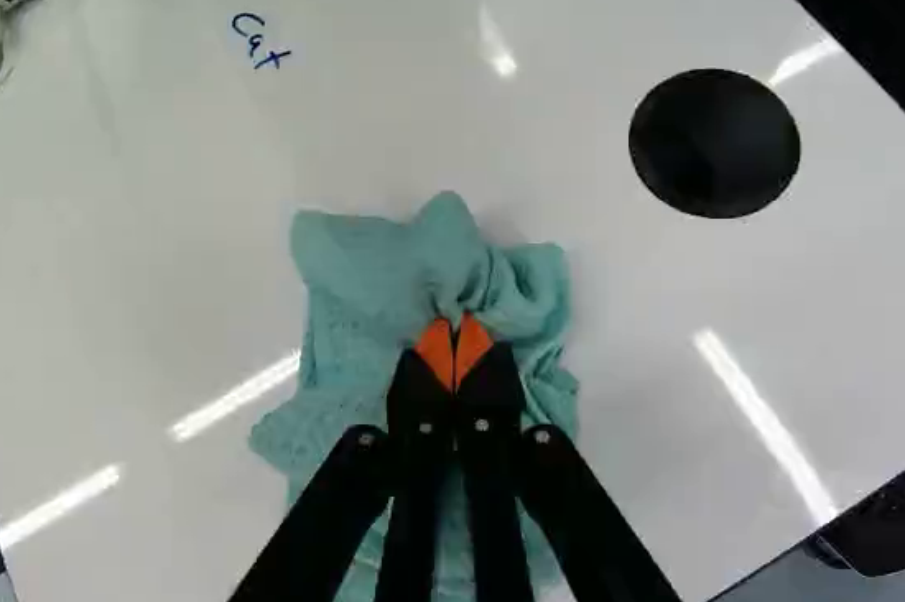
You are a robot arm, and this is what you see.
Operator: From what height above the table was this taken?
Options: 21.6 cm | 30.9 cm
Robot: 21.6 cm
